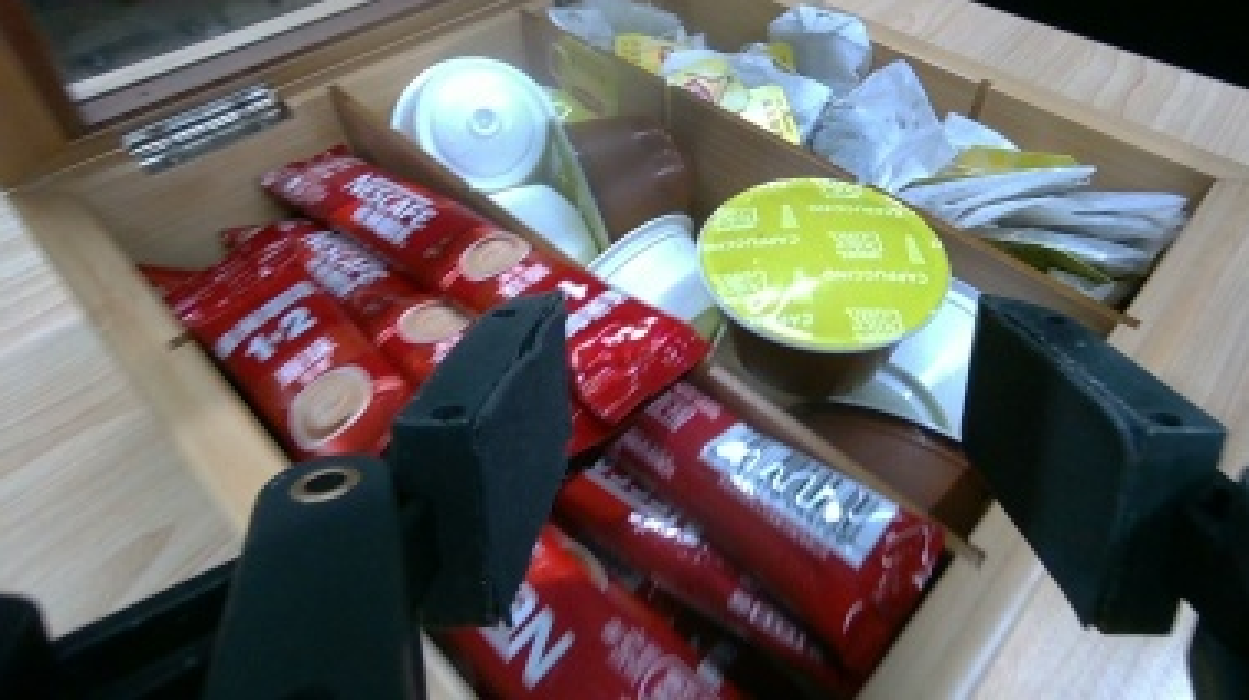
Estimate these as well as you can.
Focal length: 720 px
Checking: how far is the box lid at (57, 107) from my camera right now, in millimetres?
approximately 153 mm
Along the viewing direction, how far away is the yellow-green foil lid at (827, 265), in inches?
approximately 5.8 in
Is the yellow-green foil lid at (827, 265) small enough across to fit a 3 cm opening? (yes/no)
no
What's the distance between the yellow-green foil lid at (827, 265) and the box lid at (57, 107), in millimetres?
approximately 168 mm
